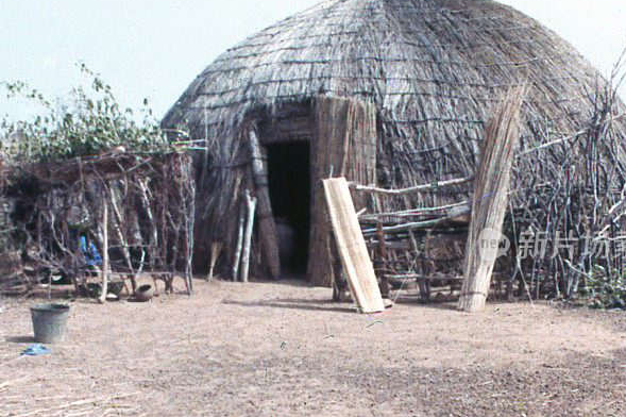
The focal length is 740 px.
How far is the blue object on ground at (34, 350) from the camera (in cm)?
555.9
